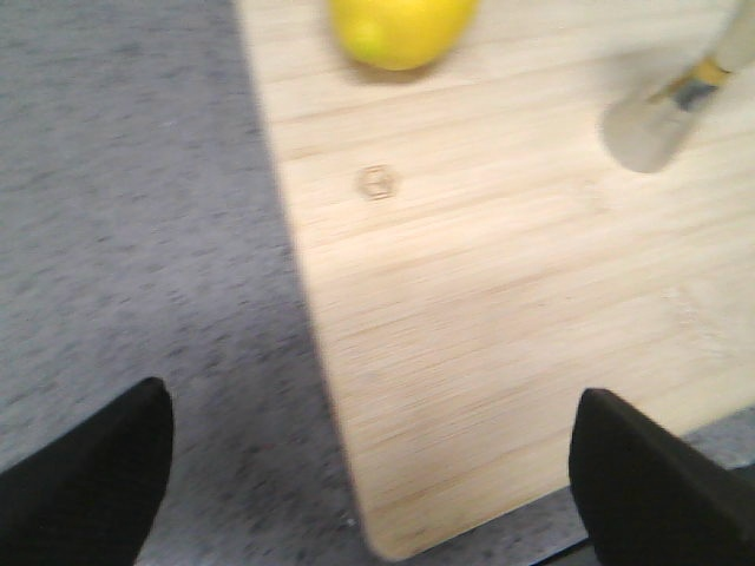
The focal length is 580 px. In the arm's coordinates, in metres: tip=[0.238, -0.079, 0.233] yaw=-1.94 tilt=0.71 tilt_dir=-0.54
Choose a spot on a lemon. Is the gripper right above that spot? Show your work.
Lemon: at (386, 34)
Where the gripper would land: (321, 443)
Error right in the picture: about 0.013 m
Error up in the picture: about 0.155 m
Picture right, in the arm's axes = (cos(yaw), sin(yaw)) = (cos(-1.94), sin(-1.94)) = (-0.361, -0.933)
Picture up, in the arm's axes = (-sin(yaw), cos(yaw)) = (0.933, -0.361)
Move = error right * picture right + error up * picture up = 0.013 * (-0.361, -0.933) + 0.155 * (0.933, -0.361) = (0.140, -0.068) m
Goal = tip + move = (0.238, -0.079) + (0.140, -0.068) = (0.378, -0.147) m
Distance to move = sqrt(0.140^2 + (-0.068)^2) = 0.156 m
Lined up (within 0.02 m)? 0.156 >= 0.02, so no
